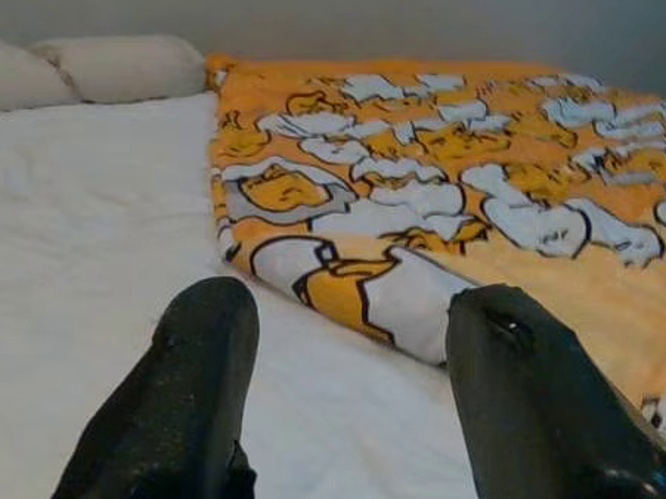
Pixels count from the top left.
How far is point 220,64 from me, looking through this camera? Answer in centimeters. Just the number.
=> 108.6
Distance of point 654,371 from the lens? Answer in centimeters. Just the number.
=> 33.8
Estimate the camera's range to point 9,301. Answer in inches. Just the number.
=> 18.9
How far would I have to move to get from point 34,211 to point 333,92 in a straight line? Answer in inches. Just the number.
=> 21.3
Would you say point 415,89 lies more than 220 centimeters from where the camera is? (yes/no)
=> No
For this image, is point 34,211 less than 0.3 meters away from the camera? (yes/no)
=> No
